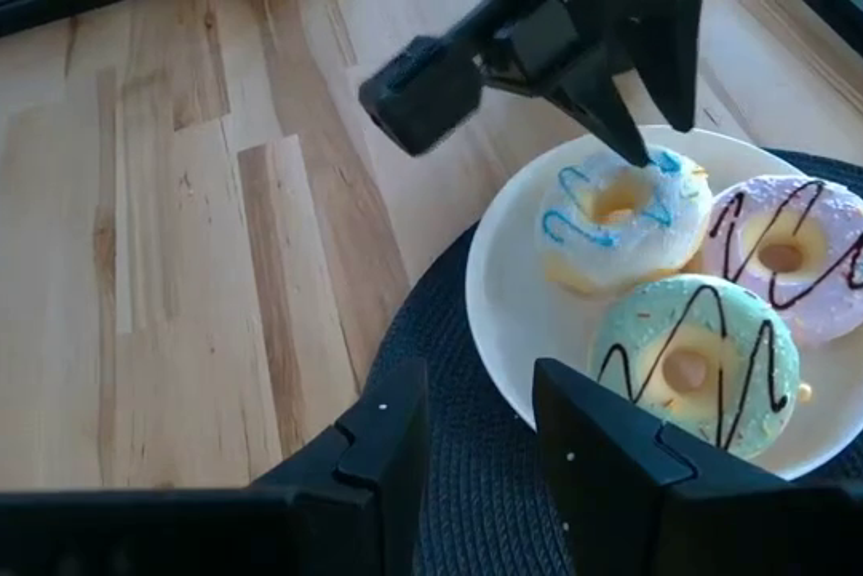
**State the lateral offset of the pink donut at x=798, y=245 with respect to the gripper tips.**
right by 15.4 cm

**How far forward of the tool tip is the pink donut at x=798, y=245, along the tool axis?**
13.1 cm

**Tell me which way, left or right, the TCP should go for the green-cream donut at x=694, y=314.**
right

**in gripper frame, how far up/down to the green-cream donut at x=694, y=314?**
down by 2.9 cm

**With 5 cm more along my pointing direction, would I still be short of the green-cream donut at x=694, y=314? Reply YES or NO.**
YES

